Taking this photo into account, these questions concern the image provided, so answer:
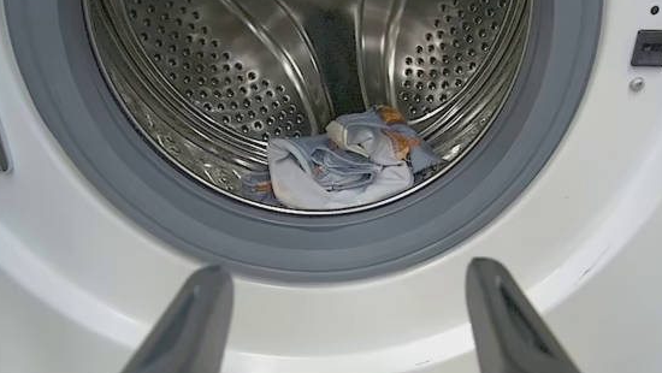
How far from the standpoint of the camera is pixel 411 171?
486 mm

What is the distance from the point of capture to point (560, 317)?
404mm

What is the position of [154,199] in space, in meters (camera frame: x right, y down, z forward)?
(-0.110, 0.008, 0.374)

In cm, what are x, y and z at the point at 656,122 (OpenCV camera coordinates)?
(20.0, -3.9, 34.7)

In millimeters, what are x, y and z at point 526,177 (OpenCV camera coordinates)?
(125, -5, 367)

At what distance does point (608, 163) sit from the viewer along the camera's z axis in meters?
0.36

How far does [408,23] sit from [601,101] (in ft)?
0.98

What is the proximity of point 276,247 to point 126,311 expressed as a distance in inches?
4.30

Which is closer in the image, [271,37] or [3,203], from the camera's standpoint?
[3,203]

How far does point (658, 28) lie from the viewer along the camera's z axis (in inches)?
12.54

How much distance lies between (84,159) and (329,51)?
34.0 cm

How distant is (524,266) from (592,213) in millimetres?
58

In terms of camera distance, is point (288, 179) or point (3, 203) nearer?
point (3, 203)

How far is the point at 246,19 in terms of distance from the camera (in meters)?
0.60

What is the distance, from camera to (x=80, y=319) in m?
0.39

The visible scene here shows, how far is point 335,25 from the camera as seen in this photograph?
2.038 feet

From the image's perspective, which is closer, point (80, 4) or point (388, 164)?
point (80, 4)

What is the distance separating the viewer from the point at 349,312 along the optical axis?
419 mm

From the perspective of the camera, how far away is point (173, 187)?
0.39 metres

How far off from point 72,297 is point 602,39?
1.196 feet

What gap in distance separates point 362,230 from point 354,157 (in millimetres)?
100
